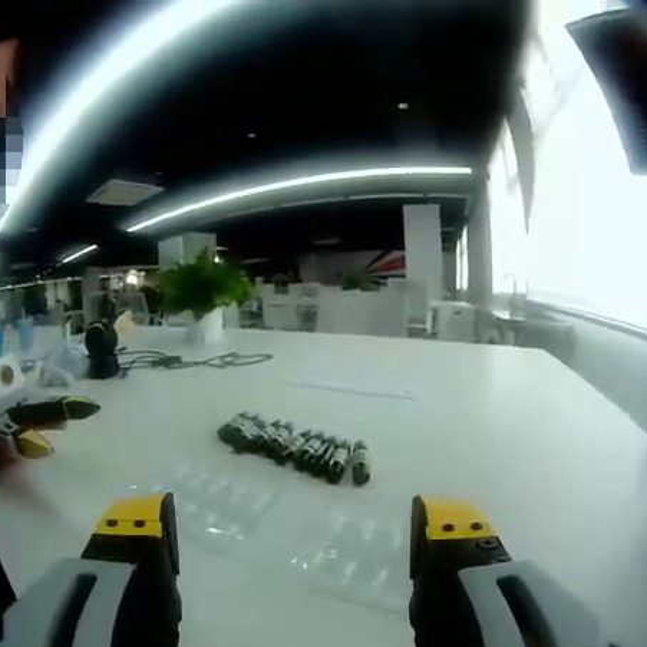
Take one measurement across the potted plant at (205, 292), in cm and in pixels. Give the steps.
Physical size ≈ 24.6 cm
Edge pixels: (181, 313), (236, 267)
Size in pixels = √((236 - 181)² + (313 - 267)²) = 72 px
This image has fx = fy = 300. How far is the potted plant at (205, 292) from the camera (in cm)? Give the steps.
Depth = focal length · physical size / size in pixels = 300 · 24.6 / 72 = 102.5 cm
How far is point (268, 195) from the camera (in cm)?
444.6
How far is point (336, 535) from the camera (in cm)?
21.9
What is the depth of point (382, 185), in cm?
410.1
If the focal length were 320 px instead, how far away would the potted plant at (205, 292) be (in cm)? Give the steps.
Depth = focal length · physical size / size in pixels = 320 · 24.6 / 72 = 109.3 cm
